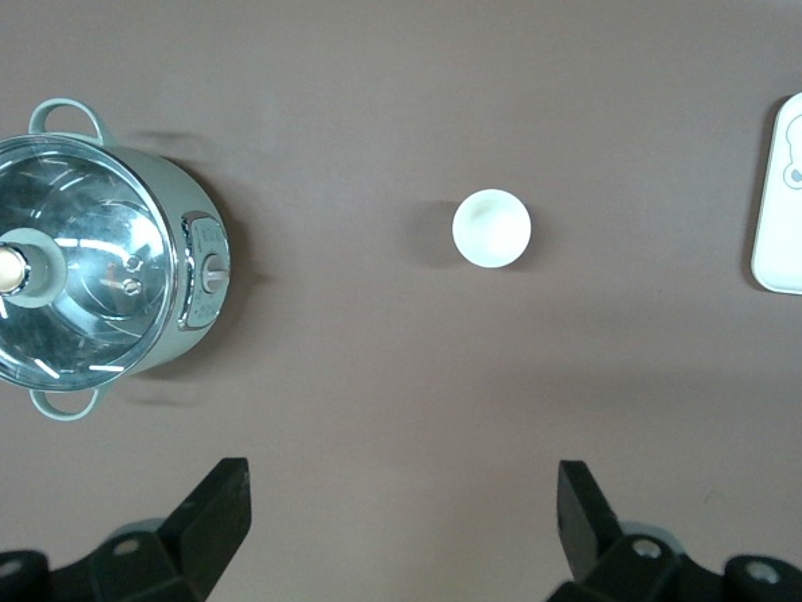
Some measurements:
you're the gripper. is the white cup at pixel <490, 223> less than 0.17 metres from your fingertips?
No
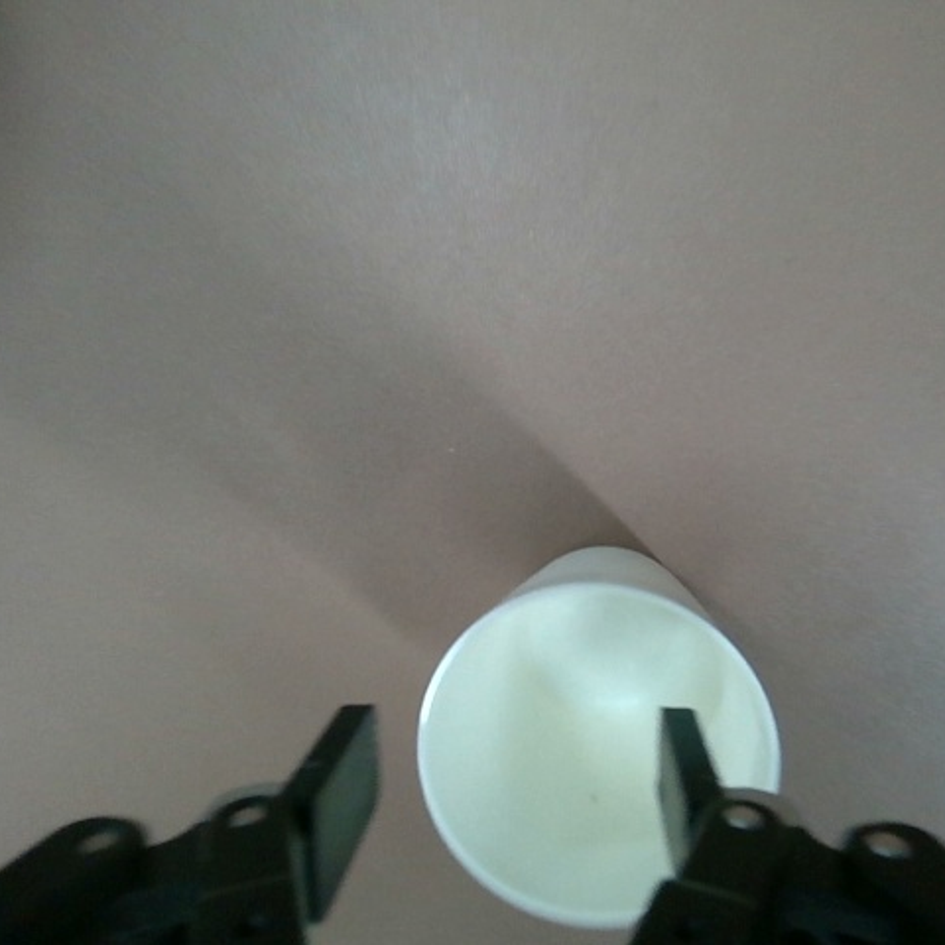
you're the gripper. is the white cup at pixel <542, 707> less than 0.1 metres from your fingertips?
Yes
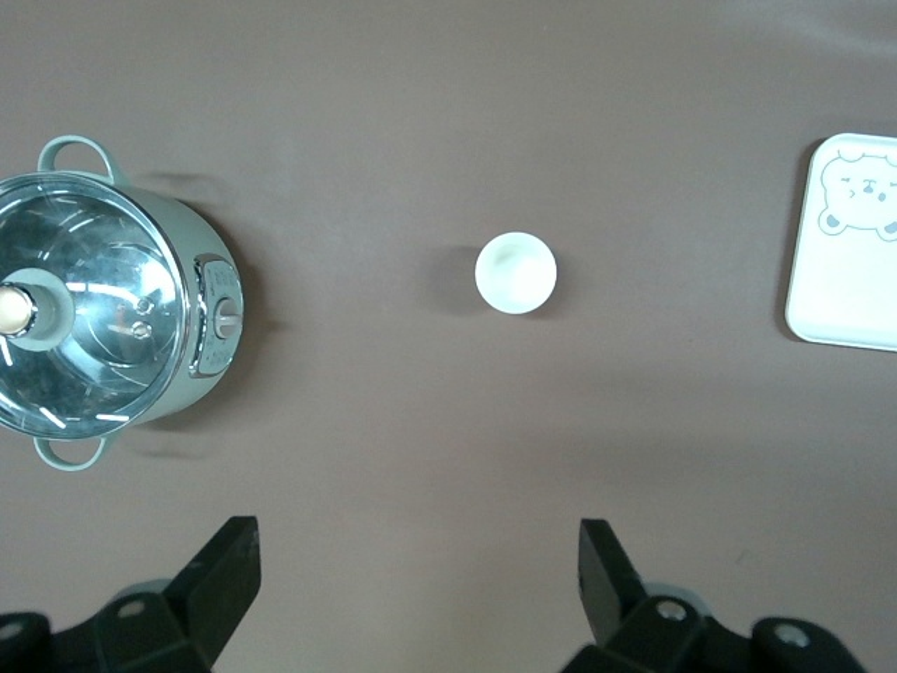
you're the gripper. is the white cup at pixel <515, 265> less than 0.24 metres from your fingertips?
No
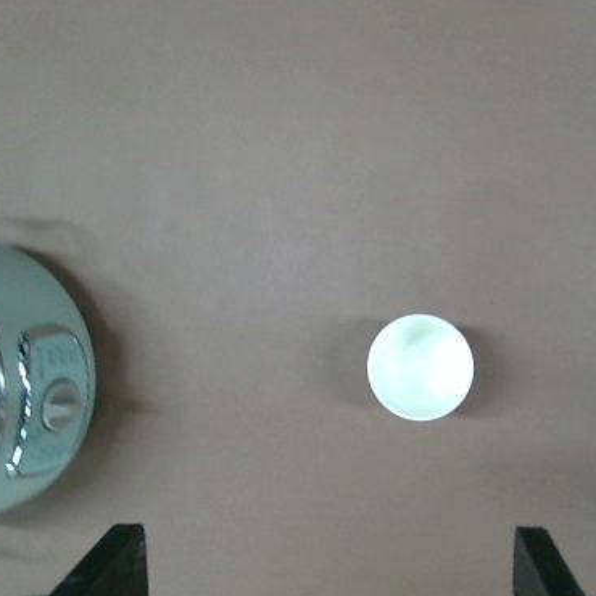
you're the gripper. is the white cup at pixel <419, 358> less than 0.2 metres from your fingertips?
No
